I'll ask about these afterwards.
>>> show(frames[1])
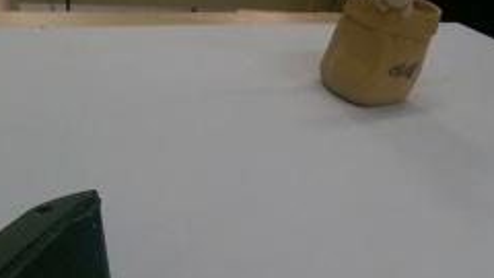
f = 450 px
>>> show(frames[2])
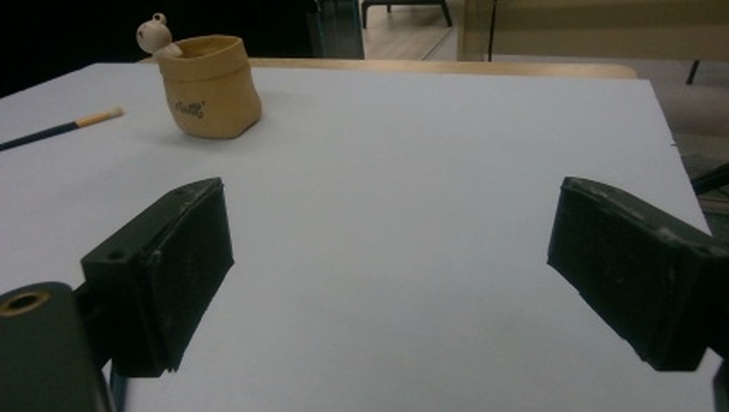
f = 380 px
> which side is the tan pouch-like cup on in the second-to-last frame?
right
